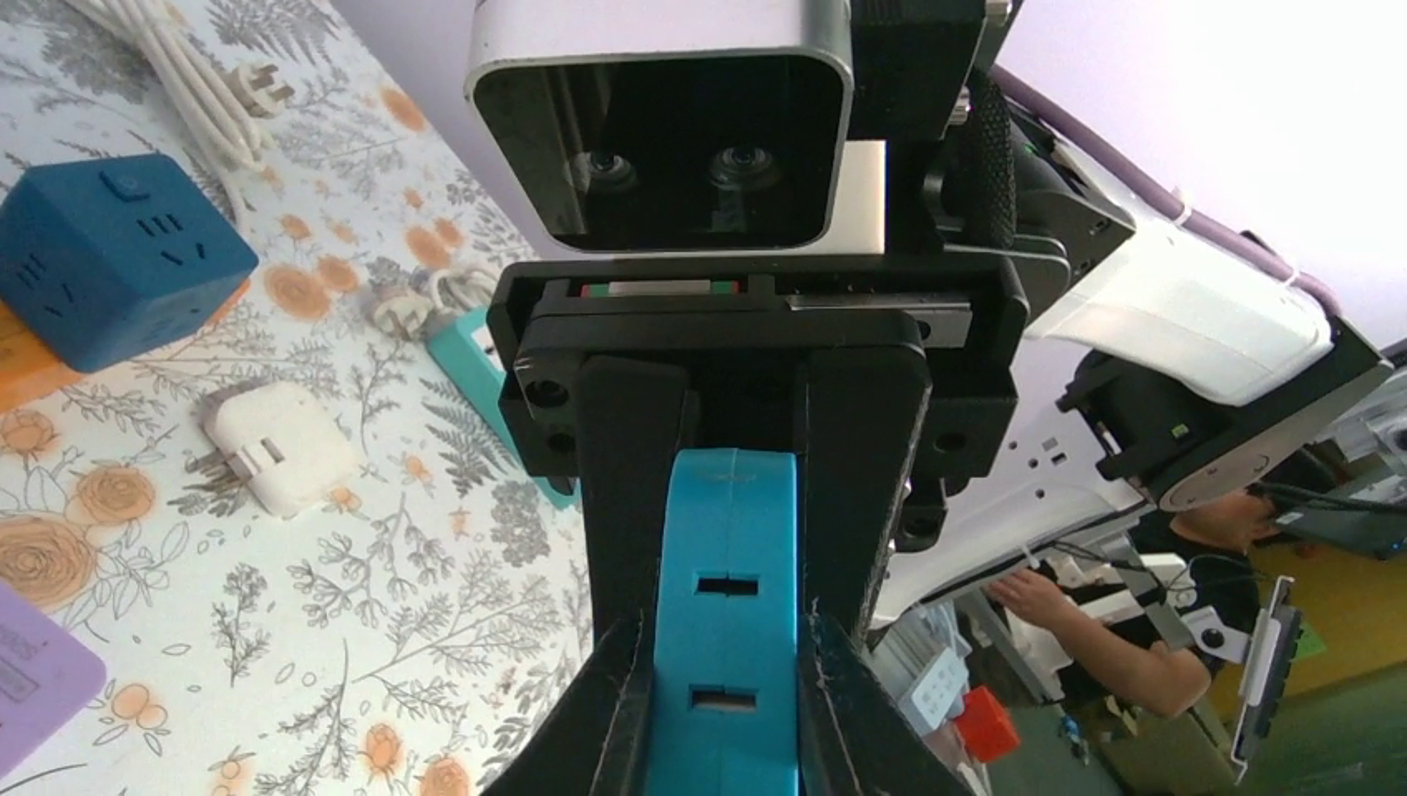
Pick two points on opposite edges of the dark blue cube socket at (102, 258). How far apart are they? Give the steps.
Real span: about 8.4 cm
Endpoints: (31, 330), (186, 175)
Span in pixels = sqrt((186 - 31)^2 + (330 - 175)^2) = 219 px
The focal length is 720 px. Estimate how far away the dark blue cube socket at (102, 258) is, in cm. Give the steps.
Distance from the camera = focal length * real span / span in pixels = 720 * 8.4 / 219 = 27.6 cm
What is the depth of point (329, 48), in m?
0.61
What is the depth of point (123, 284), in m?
0.26
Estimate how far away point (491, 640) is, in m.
0.43
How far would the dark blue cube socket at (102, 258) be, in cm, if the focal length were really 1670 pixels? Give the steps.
Distance from the camera = focal length * real span / span in pixels = 1670 * 8.4 / 219 = 64.1 cm
